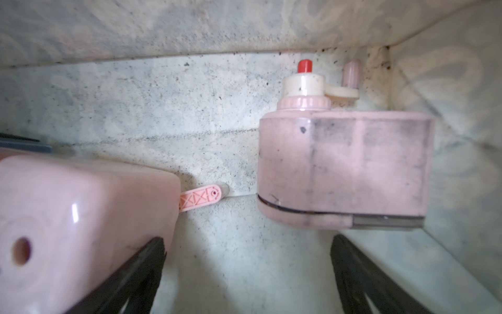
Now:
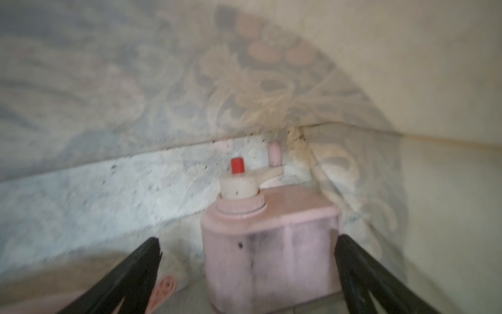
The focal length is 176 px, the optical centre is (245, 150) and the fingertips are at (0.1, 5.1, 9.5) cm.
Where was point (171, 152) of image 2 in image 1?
[237, 58]
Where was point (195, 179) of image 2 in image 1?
[255, 95]
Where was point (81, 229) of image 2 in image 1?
[156, 120]
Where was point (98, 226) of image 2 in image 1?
[169, 121]
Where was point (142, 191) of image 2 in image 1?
[207, 96]
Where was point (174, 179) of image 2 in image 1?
[236, 90]
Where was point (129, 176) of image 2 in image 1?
[197, 78]
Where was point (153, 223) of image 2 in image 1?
[212, 130]
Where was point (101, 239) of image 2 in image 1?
[170, 133]
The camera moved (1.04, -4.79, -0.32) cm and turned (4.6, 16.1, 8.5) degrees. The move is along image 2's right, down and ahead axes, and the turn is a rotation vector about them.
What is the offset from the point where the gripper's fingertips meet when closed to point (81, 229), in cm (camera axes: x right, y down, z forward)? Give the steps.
Same point in image 1: (156, 120)
Lens distortion: small, but non-square pixels can throw off triangulation
Estimated depth ≈ 12.2 cm
Right of the camera ≈ -11.4 cm
Down from the camera ≈ 5.2 cm
Offset = (right, down, depth) - fingertips = (-11.4, 5.2, 12.2) - (0.1, 5.1, 9.5) = (-11.5, 0.1, 2.7) cm
Between the fingers? no
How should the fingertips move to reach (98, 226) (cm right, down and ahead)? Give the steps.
Same point in image 1: (169, 121)
Lens distortion: small, but non-square pixels can throw off triangulation
Estimated depth ≈ 12.4 cm
Right of the camera ≈ -10.3 cm
Down from the camera ≈ 5.0 cm
Offset = (right, down, depth) - fingertips = (-10.3, 5.0, 12.4) - (0.1, 5.1, 9.5) = (-10.4, -0.1, 2.9) cm
Between the fingers? no
